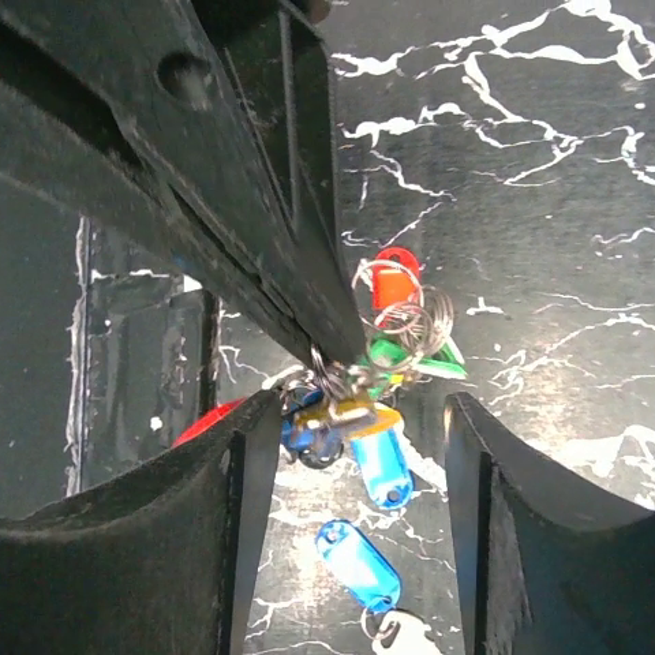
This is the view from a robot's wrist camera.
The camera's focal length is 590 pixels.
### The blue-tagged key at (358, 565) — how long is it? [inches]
1.9 in.

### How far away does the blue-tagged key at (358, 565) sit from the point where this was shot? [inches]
10.9 in.

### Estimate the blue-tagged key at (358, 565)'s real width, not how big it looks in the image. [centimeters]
2.2 cm.

